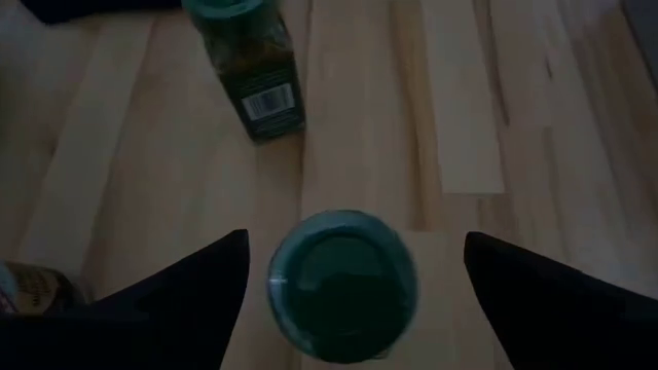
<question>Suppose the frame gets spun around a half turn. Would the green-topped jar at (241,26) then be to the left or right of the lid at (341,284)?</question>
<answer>right</answer>
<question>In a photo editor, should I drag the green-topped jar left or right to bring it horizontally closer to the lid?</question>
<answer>right</answer>
